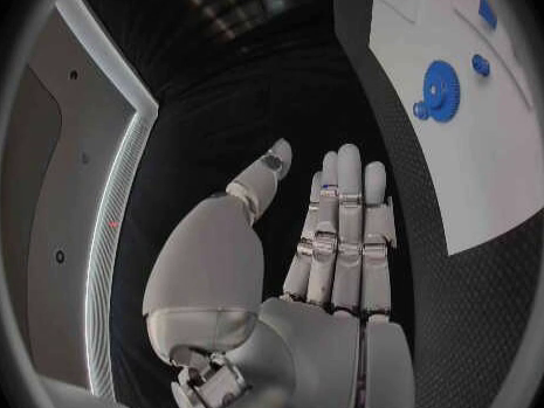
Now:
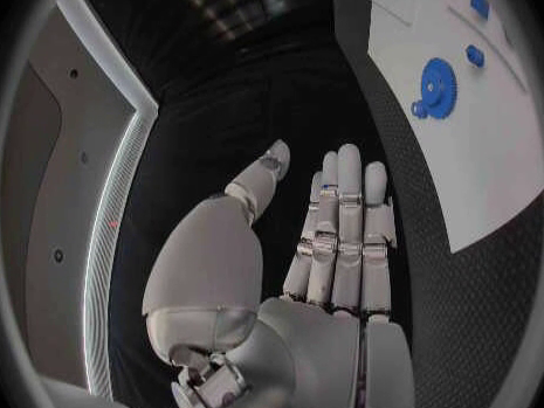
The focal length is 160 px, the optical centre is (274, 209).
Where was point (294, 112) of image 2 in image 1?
[294, 111]
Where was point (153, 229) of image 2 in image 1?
[154, 229]
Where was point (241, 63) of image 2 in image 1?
[241, 62]
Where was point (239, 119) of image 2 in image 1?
[239, 119]
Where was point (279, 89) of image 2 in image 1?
[279, 88]
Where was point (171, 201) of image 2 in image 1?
[171, 201]
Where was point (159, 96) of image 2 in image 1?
[159, 96]
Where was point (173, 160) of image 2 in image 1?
[174, 160]
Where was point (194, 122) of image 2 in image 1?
[194, 121]
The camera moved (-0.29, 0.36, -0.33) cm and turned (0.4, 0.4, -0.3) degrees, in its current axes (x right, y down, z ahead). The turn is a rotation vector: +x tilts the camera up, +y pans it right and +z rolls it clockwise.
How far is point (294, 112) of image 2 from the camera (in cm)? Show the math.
Same point in image 1: (294, 111)
Lens distortion: too large to triangulate
Depth by eye: about 79.8 cm
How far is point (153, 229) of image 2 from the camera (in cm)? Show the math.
Same point in image 1: (154, 229)
Lens distortion: too large to triangulate
Depth by eye: about 92.8 cm
